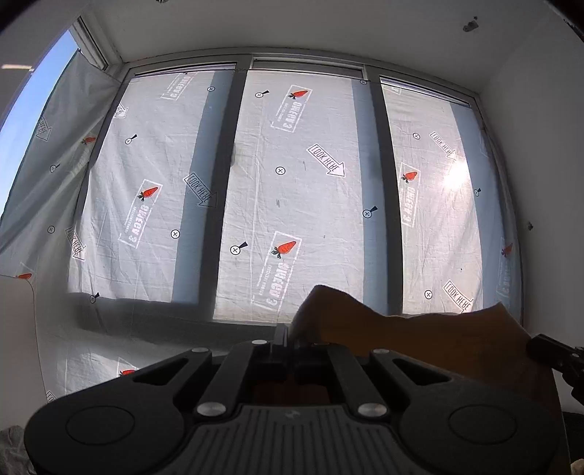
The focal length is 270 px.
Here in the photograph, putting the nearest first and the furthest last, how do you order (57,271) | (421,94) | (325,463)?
(325,463)
(57,271)
(421,94)

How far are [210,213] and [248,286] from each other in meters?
0.239

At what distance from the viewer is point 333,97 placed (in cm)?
85.1

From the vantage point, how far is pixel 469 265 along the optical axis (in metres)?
0.779

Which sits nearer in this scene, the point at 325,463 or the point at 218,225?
the point at 325,463

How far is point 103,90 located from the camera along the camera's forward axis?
2.447 feet

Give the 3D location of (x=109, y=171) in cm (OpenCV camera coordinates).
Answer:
(-63.4, -33.2, 76.5)

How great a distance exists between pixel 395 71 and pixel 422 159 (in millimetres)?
464

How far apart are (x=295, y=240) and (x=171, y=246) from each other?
36.1 centimetres

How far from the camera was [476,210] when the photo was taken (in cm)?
81.4

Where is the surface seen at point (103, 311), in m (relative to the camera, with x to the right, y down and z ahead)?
(-0.577, 0.137, 0.693)

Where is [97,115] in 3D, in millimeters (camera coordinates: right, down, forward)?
(-759, -594, 749)

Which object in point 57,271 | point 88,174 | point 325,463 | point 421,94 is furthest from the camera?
point 421,94

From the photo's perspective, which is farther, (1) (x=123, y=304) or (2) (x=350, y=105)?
(2) (x=350, y=105)

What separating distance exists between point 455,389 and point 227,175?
2.688 feet

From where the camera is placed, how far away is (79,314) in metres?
0.683

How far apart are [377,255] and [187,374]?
0.757m

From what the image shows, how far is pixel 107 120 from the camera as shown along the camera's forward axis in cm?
79.4

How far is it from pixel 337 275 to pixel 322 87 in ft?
2.286

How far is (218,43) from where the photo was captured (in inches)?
32.88

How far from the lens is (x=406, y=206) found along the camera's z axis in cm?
80.0

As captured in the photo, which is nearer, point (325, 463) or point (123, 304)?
point (325, 463)

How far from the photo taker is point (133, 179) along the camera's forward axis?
766 mm
